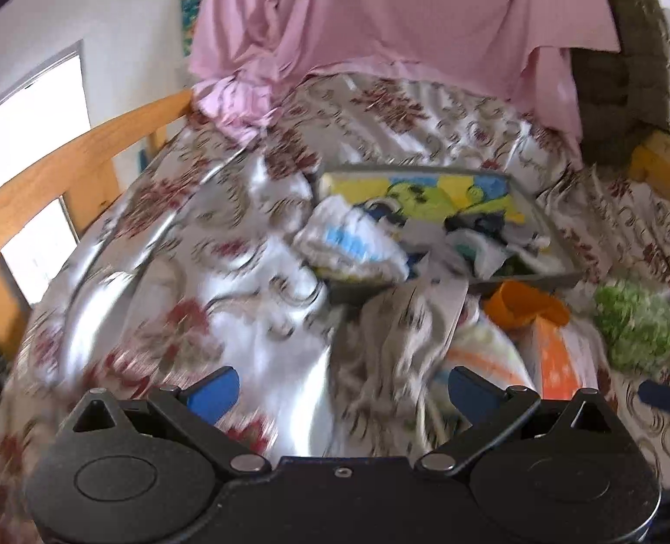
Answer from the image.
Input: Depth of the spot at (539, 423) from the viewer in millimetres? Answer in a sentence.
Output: From where the picture was taken, the spot at (539, 423) is about 75mm away.
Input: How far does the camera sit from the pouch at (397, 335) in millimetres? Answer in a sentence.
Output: In camera coordinates, the pouch at (397, 335) has a depth of 235mm.
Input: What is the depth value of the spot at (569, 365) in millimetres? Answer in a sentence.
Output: From where the picture was taken, the spot at (569, 365) is about 231mm away.
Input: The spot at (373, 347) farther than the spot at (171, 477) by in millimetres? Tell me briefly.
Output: Depth-wise, the spot at (373, 347) exceeds the spot at (171, 477) by 199mm.
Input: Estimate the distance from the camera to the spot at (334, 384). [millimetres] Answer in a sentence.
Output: The range from the camera to the spot at (334, 384) is 235mm.
